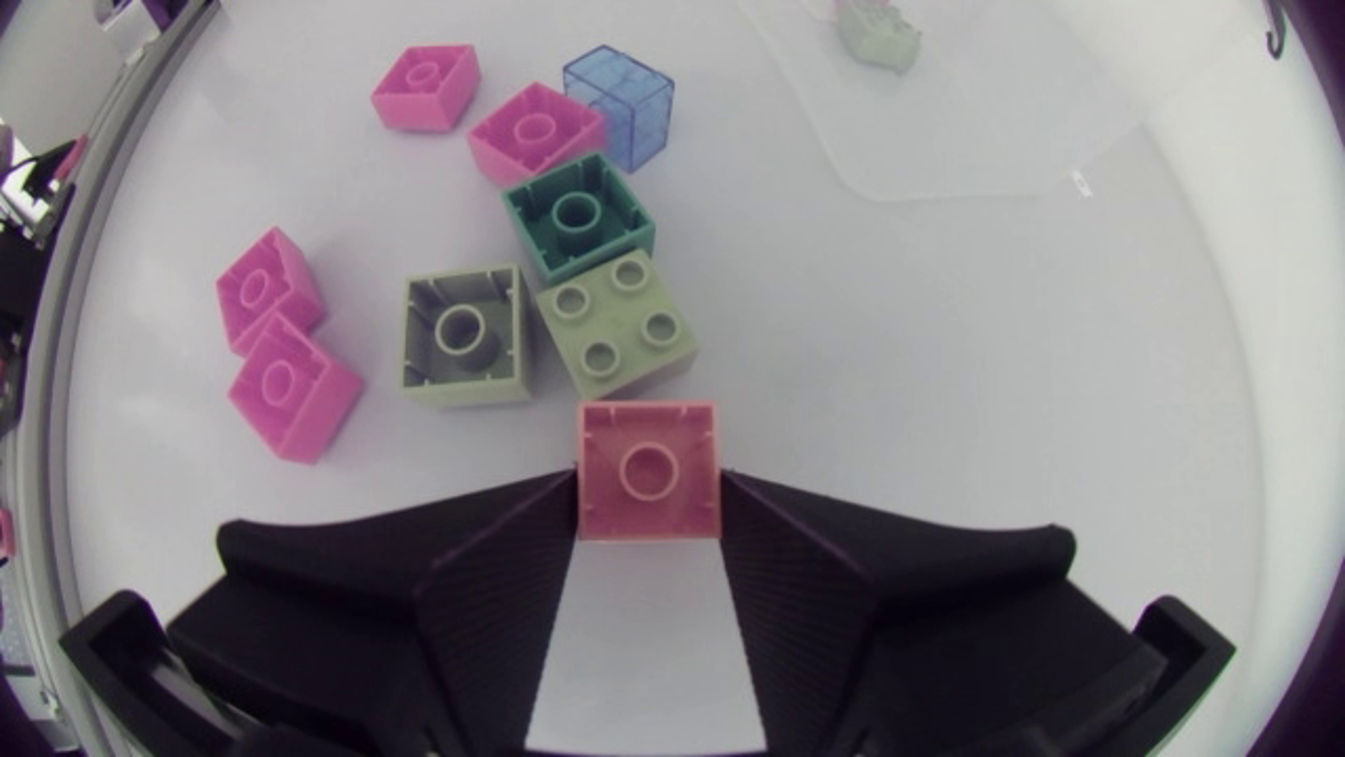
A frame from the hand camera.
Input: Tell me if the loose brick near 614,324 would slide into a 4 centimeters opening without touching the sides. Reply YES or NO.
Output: YES.
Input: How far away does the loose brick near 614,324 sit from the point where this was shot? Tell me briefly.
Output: That's 11.6 centimeters.
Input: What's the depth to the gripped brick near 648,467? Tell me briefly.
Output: About 13.3 centimeters from the camera.
